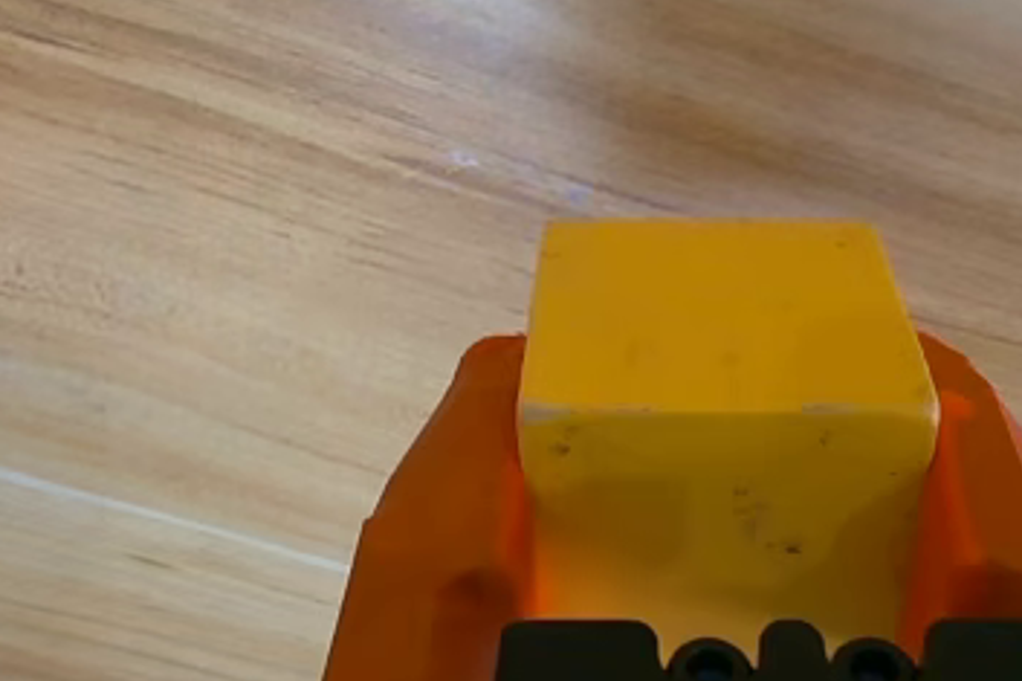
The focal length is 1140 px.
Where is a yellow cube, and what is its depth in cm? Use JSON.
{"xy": [731, 410], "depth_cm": 11.1}
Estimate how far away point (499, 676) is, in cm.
8.0
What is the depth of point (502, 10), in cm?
18.0
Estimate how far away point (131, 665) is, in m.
0.260
